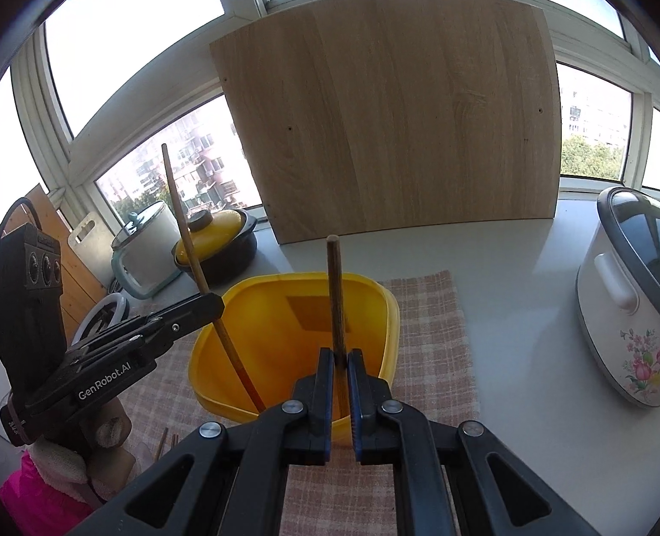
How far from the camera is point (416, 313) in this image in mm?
315

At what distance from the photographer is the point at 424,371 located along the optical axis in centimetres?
25.8

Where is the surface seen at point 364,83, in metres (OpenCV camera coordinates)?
(0.048, -0.270, 0.314)

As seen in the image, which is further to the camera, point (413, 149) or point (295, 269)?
point (295, 269)

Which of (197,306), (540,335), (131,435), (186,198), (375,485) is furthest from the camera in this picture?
(186,198)

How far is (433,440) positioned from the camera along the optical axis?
0.187 ft

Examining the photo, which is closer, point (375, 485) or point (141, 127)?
point (375, 485)

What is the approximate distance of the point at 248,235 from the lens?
1.490 ft

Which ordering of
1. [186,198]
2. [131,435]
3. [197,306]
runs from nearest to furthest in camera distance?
[197,306]
[131,435]
[186,198]

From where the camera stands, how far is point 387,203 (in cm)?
42.7

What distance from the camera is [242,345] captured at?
22.0 cm

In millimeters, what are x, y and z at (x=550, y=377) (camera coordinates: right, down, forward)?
(246, 117, 197)

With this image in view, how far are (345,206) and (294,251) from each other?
126mm

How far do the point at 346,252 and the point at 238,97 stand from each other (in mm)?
320

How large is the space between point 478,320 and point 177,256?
50.0cm

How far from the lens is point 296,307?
0.23 metres

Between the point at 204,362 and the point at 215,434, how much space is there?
137 millimetres

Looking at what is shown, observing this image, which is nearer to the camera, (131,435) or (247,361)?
(247,361)

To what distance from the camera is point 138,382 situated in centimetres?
34.0

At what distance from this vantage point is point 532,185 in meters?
0.35

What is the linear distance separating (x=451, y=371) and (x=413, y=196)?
28.4 centimetres

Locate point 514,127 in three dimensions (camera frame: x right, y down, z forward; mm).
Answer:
(290, -230, 301)

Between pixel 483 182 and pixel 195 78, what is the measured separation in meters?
0.54
